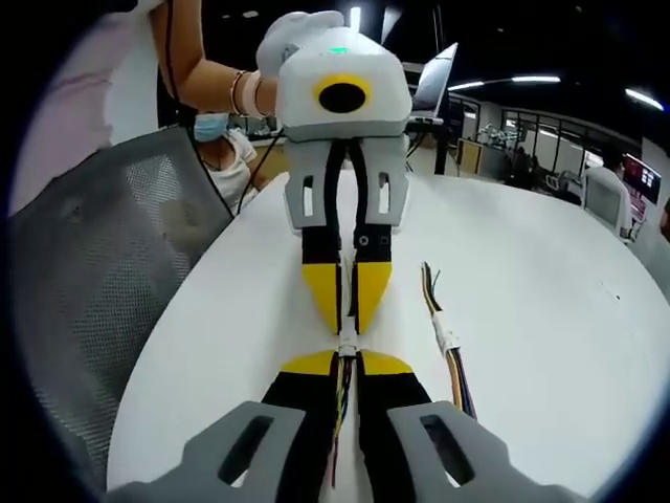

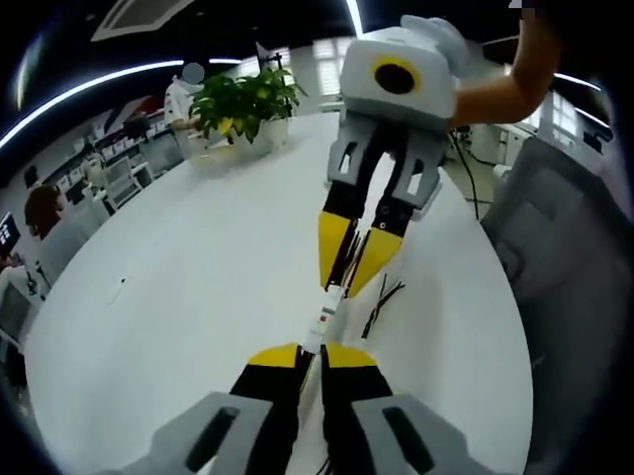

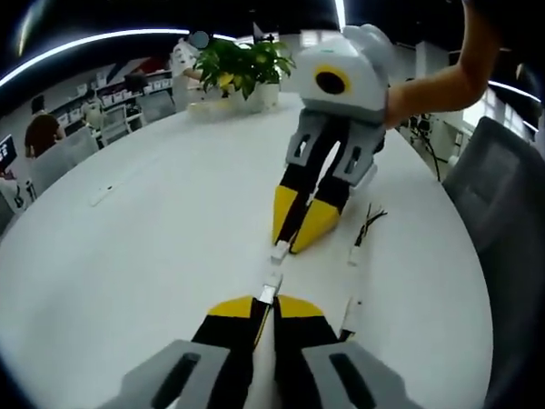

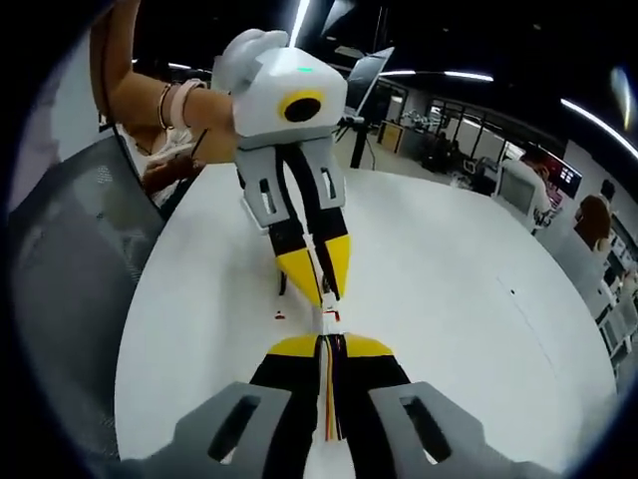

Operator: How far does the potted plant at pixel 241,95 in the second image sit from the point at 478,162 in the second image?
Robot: 150.5 inches or so.
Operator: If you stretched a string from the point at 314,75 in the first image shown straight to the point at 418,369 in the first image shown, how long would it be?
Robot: About 6.9 inches apart.
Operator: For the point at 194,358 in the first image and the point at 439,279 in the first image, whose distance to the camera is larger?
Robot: It's the point at 439,279 in the first image.
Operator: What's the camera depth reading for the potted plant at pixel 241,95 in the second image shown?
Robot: I'd estimate 20.1 inches.
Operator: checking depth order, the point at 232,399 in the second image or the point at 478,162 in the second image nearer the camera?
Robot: The nearer one is the point at 232,399 in the second image.
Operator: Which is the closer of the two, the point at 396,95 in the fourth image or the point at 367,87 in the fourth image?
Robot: That would be the point at 367,87 in the fourth image.
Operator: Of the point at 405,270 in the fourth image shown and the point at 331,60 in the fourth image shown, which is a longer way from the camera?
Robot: Looks like the point at 331,60 in the fourth image shown.
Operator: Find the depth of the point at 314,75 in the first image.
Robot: Approximately 3.1 inches.
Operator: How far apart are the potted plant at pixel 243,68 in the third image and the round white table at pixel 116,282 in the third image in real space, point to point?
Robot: Looks like 26.8 inches.
